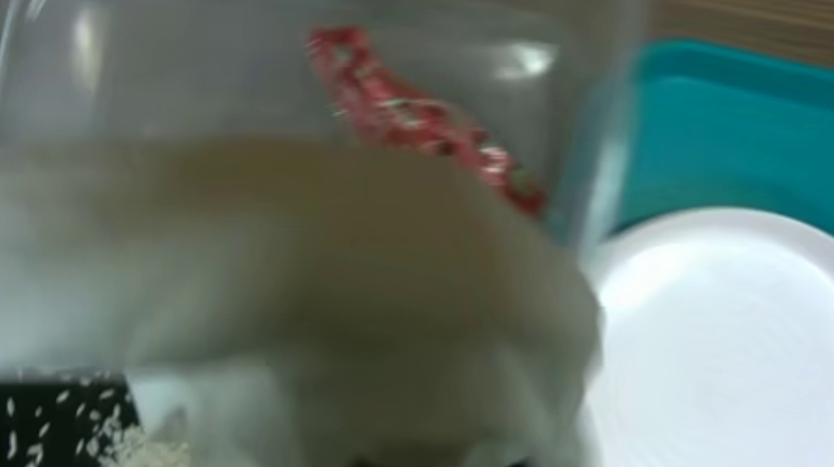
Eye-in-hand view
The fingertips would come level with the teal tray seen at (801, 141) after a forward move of 0.22 metres.
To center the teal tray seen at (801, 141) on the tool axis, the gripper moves 0.18 metres to the right and 0.02 metres down.
